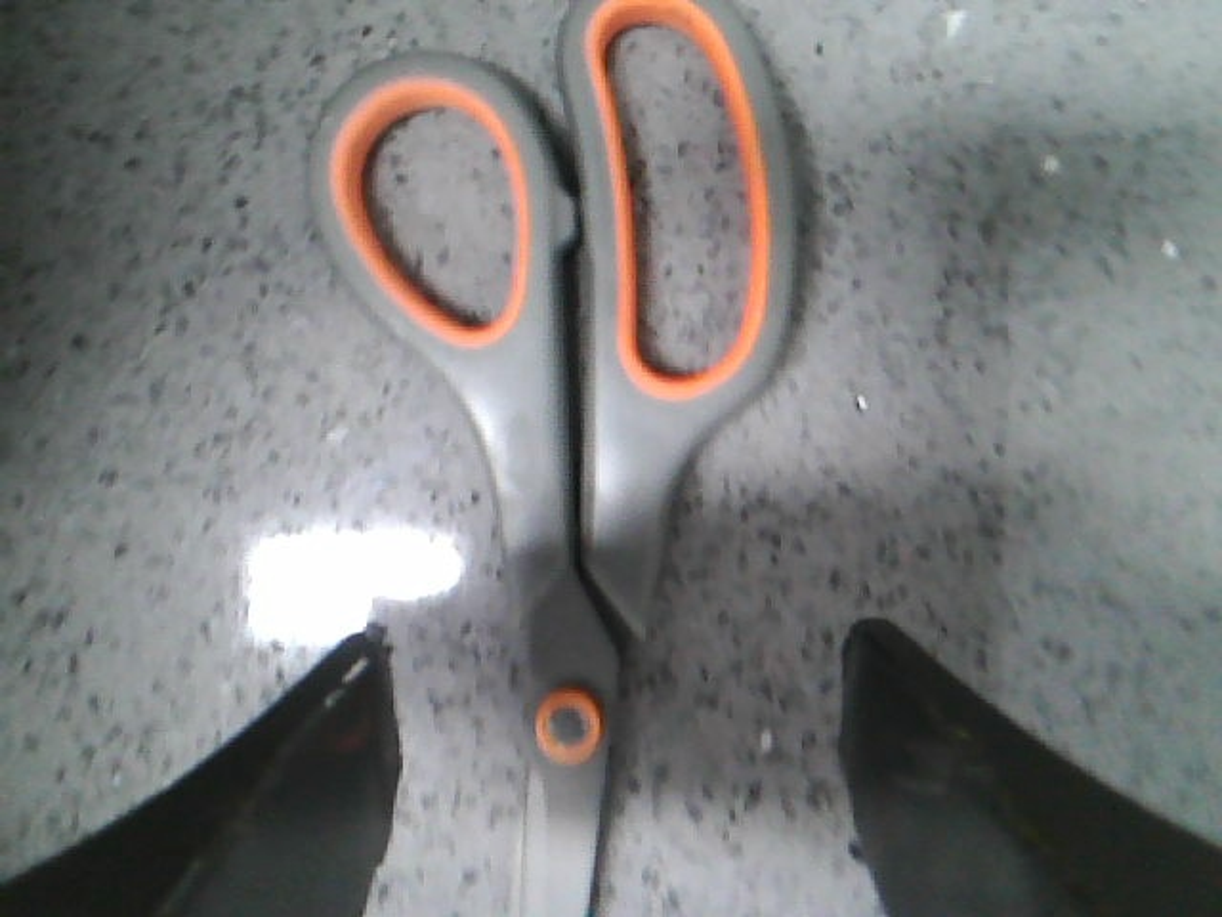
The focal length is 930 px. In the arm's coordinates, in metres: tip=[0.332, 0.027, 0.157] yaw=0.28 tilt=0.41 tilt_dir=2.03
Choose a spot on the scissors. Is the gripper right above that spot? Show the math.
Scissors: at (587, 486)
Where the gripper would land: (638, 639)
Offset right in the image ≈ -0.007 m
Offset up in the image ≈ 0.025 m
Image right, in the arm's axes = (cos(yaw), sin(yaw)) = (cos(0.28), sin(0.28)) = (0.961, 0.276)
Image up, in the arm's axes = (-sin(yaw), cos(yaw)) = (-0.276, 0.961)
Move = offset right × image right + offset up × image up = -0.007 × (0.961, 0.276) + 0.025 × (-0.276, 0.961) = (-0.014, 0.022) m
Target = tip + move = (0.332, 0.027) + (-0.014, 0.022) = (0.318, 0.049) m
Length of the move = √((-0.014)² + 0.022²) = 0.026 m
Lined up (within 0.02 m)? 0.026 ≥ 0.02, so no
